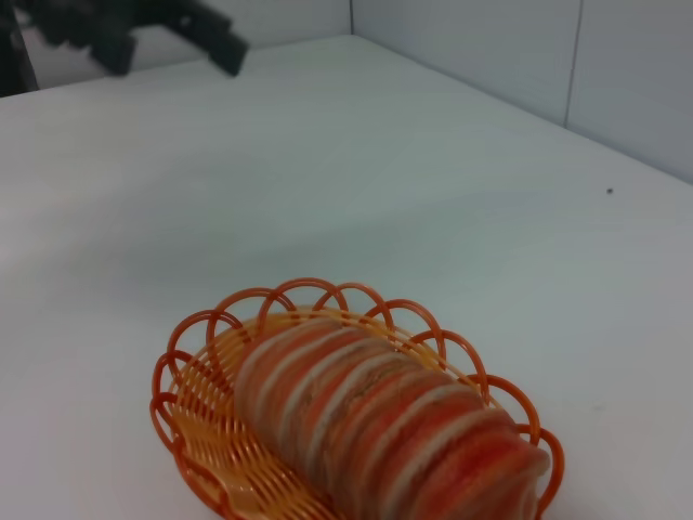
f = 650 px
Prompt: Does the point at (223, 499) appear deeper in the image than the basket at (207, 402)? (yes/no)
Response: no

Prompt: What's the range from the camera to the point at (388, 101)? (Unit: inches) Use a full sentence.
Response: The point at (388, 101) sits 27.0 in from the camera.

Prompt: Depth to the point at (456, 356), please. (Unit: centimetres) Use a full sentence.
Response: The point at (456, 356) is at a depth of 34.3 cm.

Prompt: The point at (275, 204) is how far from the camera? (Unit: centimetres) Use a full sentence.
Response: In this image, the depth of the point at (275, 204) is roughly 50.5 cm.

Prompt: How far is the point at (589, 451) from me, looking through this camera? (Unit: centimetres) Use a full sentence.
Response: Seen from the camera, the point at (589, 451) lies at a depth of 29.0 cm.

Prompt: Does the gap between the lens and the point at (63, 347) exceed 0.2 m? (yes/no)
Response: yes

